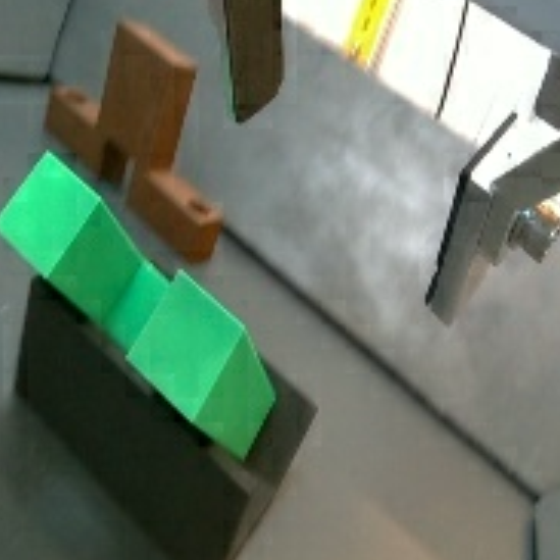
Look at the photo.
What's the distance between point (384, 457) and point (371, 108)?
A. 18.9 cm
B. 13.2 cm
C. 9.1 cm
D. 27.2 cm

D

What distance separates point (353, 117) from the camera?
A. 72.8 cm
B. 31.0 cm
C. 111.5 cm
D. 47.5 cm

D

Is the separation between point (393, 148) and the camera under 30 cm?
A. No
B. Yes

A

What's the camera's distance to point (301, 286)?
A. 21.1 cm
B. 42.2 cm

B

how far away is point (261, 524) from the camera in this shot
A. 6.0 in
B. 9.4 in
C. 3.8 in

B

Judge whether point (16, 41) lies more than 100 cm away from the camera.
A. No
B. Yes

A

